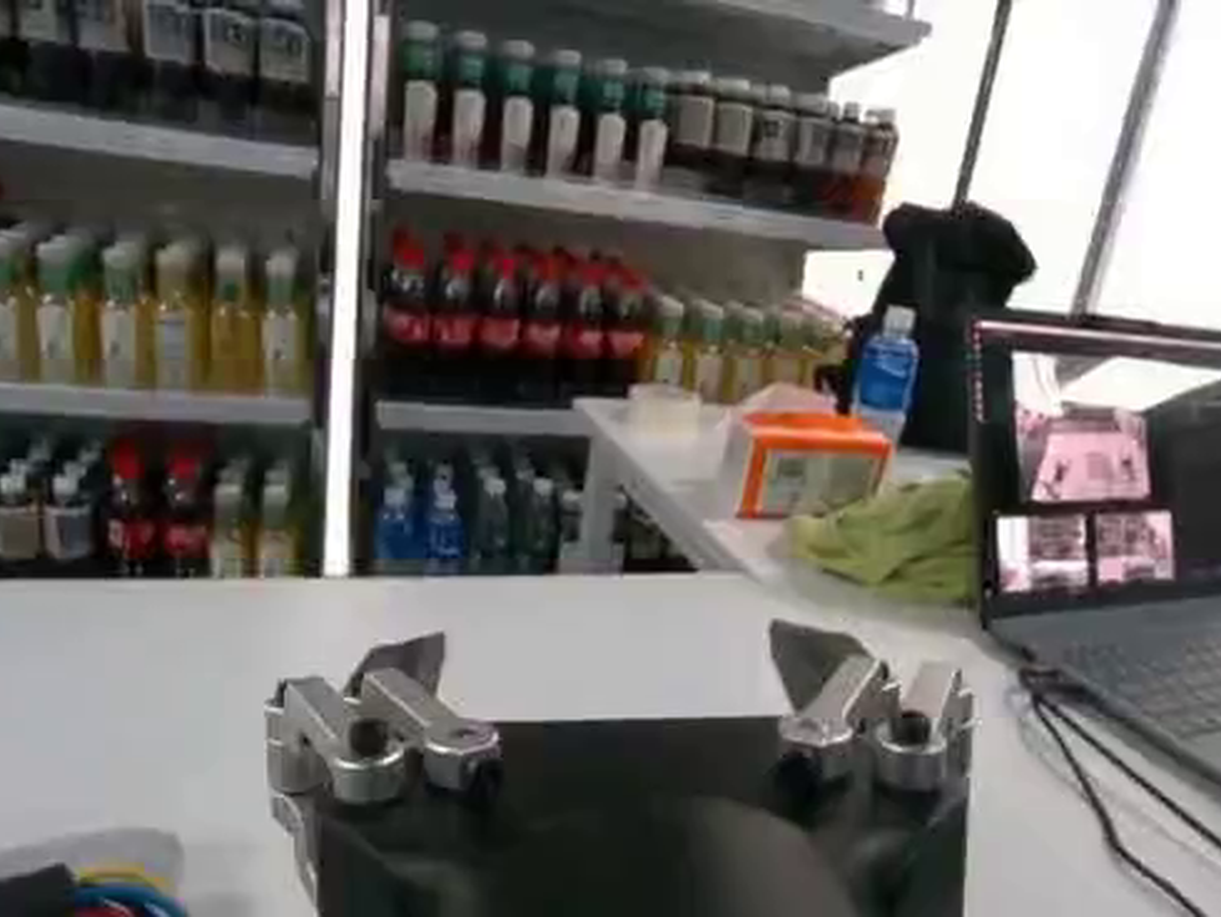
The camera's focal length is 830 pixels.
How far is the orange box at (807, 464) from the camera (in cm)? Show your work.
Actual size ≈ 16.2 cm
Edge pixels: (721, 464), (885, 464)
Size in pixels = 885 - 721 = 164 px
Depth = focal length × actual size / size in pixels = 830 × 16.2 / 164 = 82.0 cm
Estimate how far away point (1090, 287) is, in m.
2.297
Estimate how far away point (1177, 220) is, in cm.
229.9
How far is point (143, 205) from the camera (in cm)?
140.6
